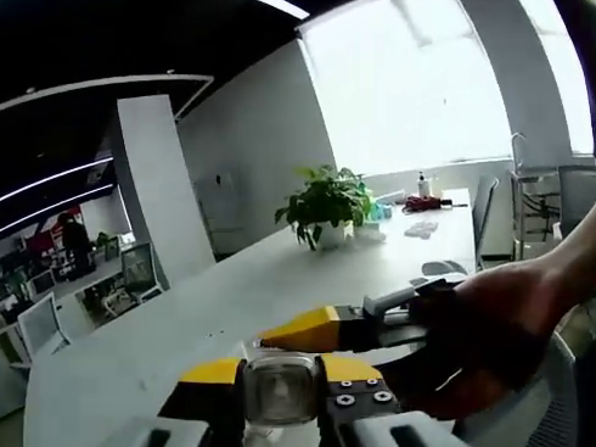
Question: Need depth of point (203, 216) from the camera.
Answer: 13 feet

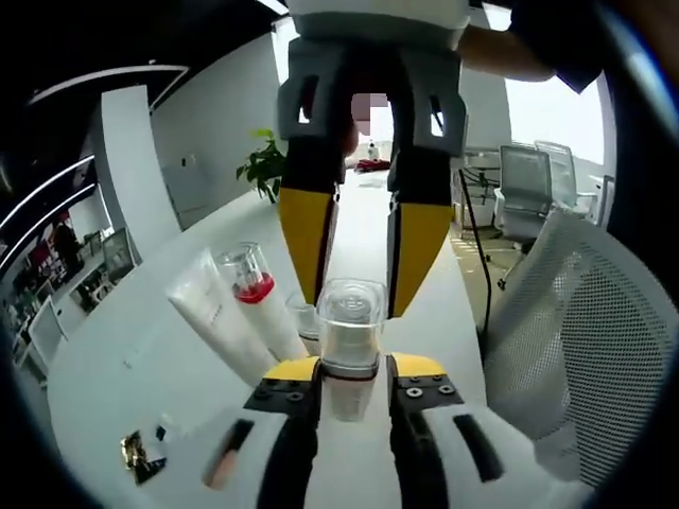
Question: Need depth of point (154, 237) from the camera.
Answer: 7 feet

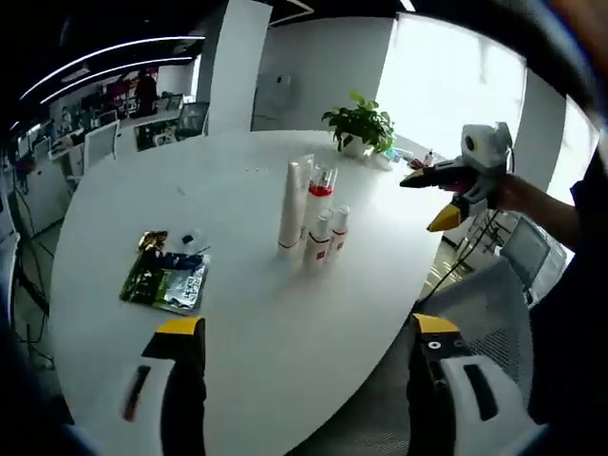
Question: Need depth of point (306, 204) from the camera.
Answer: 1 foot

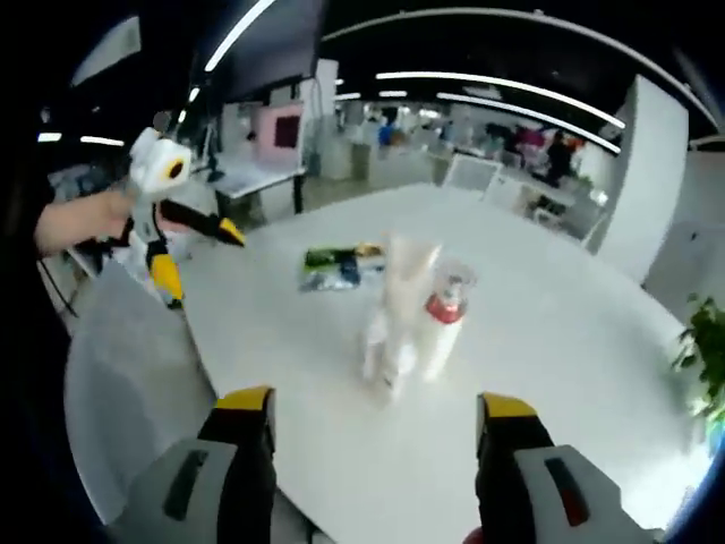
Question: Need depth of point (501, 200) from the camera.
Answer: 7 feet

